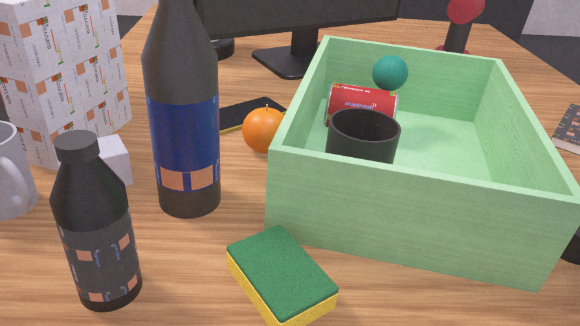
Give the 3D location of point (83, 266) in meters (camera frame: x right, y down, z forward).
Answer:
(-0.174, 0.087, 0.353)

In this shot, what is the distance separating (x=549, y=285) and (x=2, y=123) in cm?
62.9

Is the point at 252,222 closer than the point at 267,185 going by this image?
No

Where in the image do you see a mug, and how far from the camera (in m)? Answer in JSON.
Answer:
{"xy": [6, 185], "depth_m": 0.457}

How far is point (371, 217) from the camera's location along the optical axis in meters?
0.44

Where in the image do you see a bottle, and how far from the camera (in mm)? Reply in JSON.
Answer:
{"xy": [94, 224], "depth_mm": 331}

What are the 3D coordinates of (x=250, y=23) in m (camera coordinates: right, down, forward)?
(-0.078, -0.279, 0.840)

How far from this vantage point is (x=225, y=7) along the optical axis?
0.80m

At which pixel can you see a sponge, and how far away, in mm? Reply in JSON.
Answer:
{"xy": [281, 278], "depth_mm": 396}

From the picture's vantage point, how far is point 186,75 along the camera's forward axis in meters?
0.40

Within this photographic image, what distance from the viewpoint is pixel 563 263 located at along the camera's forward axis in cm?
48.4

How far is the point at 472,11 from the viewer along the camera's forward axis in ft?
2.99

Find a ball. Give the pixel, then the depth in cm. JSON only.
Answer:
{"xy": [390, 72], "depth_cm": 65.1}

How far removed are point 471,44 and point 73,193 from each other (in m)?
1.15

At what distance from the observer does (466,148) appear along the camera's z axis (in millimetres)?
682

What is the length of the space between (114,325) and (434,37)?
112.9 centimetres

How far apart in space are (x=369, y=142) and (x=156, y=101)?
229 mm

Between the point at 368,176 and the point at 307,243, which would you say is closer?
the point at 368,176

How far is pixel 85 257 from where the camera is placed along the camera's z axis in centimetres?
34.6

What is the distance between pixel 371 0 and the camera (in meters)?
0.97

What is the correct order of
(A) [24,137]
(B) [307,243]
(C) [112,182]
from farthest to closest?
(A) [24,137]
(B) [307,243]
(C) [112,182]
